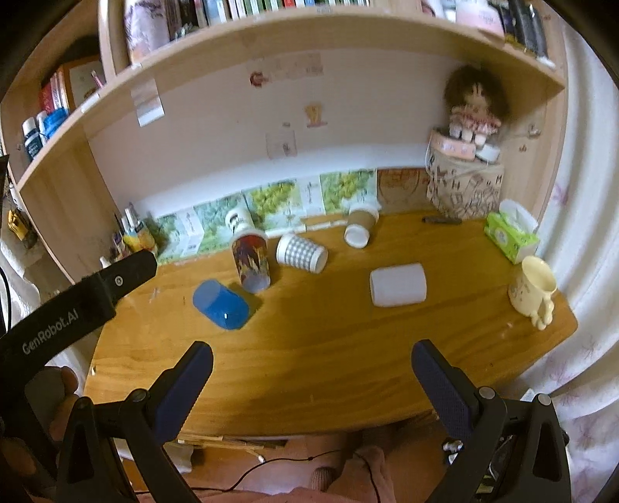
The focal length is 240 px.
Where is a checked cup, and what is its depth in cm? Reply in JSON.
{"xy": [302, 253], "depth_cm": 44.8}
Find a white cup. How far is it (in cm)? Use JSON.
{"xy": [399, 284], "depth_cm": 37.7}
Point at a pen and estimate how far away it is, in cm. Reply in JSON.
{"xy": [441, 220], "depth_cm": 53.7}
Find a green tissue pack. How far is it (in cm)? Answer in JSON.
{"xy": [510, 236], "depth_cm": 39.7}
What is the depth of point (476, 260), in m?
0.437
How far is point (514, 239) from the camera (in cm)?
38.5
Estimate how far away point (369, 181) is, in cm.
60.1
